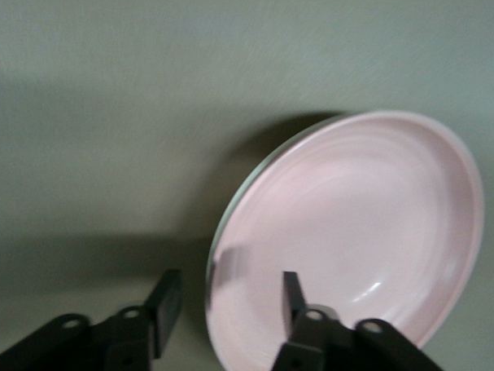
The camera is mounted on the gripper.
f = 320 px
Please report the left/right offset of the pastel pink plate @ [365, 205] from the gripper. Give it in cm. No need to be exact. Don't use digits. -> Nine centimetres right.
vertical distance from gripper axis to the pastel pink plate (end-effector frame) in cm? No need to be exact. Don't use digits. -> Four centimetres up.
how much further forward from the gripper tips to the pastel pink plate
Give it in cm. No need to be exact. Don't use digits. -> Five centimetres.
